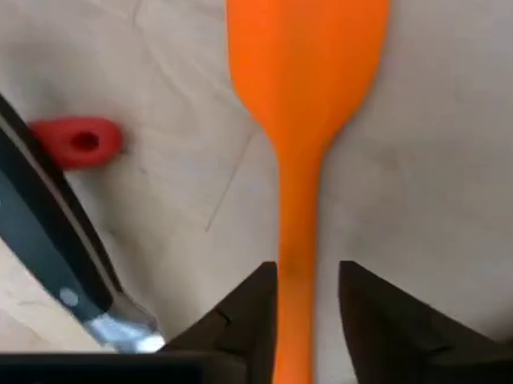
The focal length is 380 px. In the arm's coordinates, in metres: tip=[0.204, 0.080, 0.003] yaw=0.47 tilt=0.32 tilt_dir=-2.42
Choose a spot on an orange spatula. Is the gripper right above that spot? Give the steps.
Orange spatula: at (304, 105)
Where the gripper would land: (309, 268)
Error right in the picture ≈ -0.003 m
Error up in the picture ≈ 0.047 m
Picture right, in the arm's axes = (cos(yaw), sin(yaw)) = (cos(0.47), sin(0.47)) = (0.892, 0.453)
Picture up, in the arm's axes = (-sin(yaw), cos(yaw)) = (-0.453, 0.892)
Move = error right · picture right + error up · picture up = -0.003 · (0.892, 0.453) + 0.047 · (-0.453, 0.892) = (-0.024, 0.041) m
Target = tip + move = (0.204, 0.080) + (-0.024, 0.041) = (0.180, 0.121) m
Length of the move = √((-0.024)² + 0.041²) = 0.048 m
Lined up (within 0.02 m)? 0.048 ≥ 0.02, so no
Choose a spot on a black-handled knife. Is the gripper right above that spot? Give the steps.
Black-handled knife: at (12, 199)
Where the gripper would land: (309, 268)
Error right in the picture ≈ -0.079 m
Error up in the picture ≈ 0.022 m
Picture right, in the arm's axes = (cos(yaw), sin(yaw)) = (cos(0.47), sin(0.47)) = (0.892, 0.453)
Picture up, in the arm's axes = (-sin(yaw), cos(yaw)) = (-0.453, 0.892)
Move = error right · picture right + error up · picture up = -0.079 · (0.892, 0.453) + 0.022 · (-0.453, 0.892) = (-0.080, -0.016) m
Target = tip + move = (0.204, 0.080) + (-0.080, -0.016) = (0.124, 0.064) m
Length of the move = √((-0.080)² + (-0.016)²) = 0.082 m
Lined up (within 0.02 m)? 0.082 ≥ 0.02, so no
